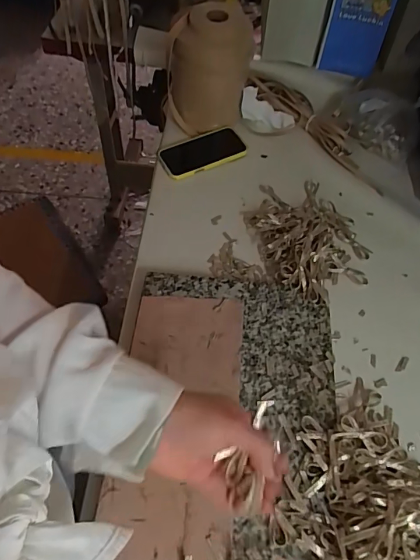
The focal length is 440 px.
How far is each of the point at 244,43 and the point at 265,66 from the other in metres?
0.187

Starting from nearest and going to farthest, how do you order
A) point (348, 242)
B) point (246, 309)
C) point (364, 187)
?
point (246, 309)
point (348, 242)
point (364, 187)

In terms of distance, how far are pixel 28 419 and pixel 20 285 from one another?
0.111m

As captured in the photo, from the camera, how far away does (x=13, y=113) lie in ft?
6.819

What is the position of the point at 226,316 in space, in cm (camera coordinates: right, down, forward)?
(2.5, 5.2, 64.5)

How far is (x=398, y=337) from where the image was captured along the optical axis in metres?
0.657

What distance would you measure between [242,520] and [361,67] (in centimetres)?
83.6

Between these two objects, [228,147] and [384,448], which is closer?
[384,448]

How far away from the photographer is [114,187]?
1.651m

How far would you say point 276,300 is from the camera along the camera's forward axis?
66.0 cm

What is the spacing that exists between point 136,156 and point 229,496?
5.527 feet

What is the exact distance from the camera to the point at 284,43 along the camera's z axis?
86.0 cm

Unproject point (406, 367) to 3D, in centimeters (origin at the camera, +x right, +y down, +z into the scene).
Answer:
(28.1, 12.4, 63.0)

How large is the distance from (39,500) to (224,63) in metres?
0.732

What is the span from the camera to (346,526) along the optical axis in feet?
1.643

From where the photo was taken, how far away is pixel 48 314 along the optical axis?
13.84 inches

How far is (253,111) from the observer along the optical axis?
0.865 meters

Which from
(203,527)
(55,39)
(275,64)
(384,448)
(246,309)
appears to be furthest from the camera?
(55,39)

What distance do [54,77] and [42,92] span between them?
0.194m

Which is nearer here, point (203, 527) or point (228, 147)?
point (203, 527)

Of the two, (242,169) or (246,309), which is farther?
(242,169)

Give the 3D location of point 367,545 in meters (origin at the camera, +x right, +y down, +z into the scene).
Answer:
(0.163, 0.273, 0.471)

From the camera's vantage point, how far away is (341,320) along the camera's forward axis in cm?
67.1
